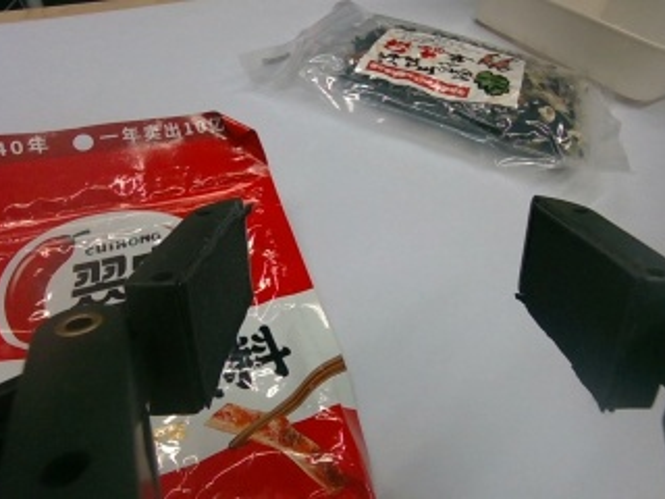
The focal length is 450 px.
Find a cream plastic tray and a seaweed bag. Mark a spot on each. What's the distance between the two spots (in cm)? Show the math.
Cream plastic tray: at (645, 46), depth ≈ 36.7 cm
Seaweed bag: at (503, 100), depth ≈ 31.7 cm
Difference across the image ≈ 14.6 cm
Depth difference = 36.7 - 31.7 = 5.0 cm
Distance = √(difference across the image² + depth difference²) = √(14.6² + 5.0²) = 15.4 cm
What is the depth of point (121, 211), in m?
0.199
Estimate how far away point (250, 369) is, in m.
0.173
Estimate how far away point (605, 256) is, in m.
0.080
